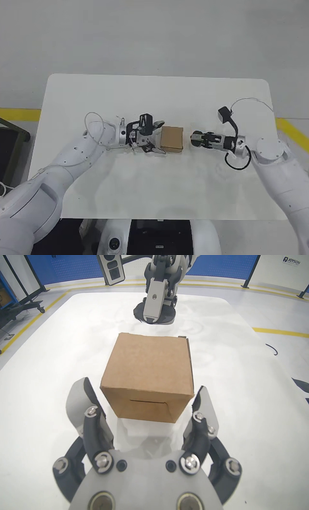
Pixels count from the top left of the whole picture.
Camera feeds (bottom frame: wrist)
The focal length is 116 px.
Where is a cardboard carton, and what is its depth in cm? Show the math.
Location: (149, 369)
Edge pixels: (103, 374), (193, 381)
Span in the image = sqrt((193 - 103)**2 + (381 - 374)**2) = 90 px
Actual span ~ 7.9 cm
Depth = focal length * actual span / span in the image = 116 * 7.9 / 90 = 10.2 cm
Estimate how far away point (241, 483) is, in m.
0.119
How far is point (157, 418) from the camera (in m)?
0.148
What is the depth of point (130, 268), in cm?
216.8
